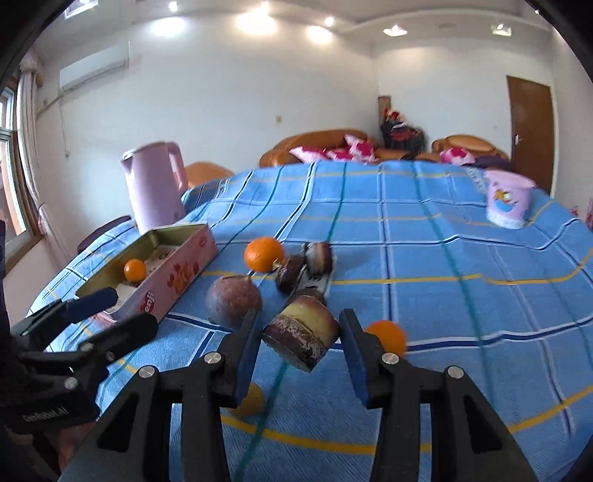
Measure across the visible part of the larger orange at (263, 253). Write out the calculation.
Physical size ≈ 4.6 cm
Edge pixels: (248, 268), (277, 240)
Size in the image = sqrt((277 - 248)^2 + (268 - 240)^2) = 40 px
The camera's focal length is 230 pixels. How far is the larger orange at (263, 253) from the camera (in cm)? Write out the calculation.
Distance from the camera = focal length * physical size / size in the image = 230 * 4.6 / 40 = 26.4 cm
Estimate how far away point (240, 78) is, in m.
1.993
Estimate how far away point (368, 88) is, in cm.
324.3
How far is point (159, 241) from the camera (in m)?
0.365
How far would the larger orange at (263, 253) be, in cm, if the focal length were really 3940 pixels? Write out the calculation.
Distance from the camera = focal length * physical size / size in the image = 3940 * 4.6 / 40 = 453.1 cm
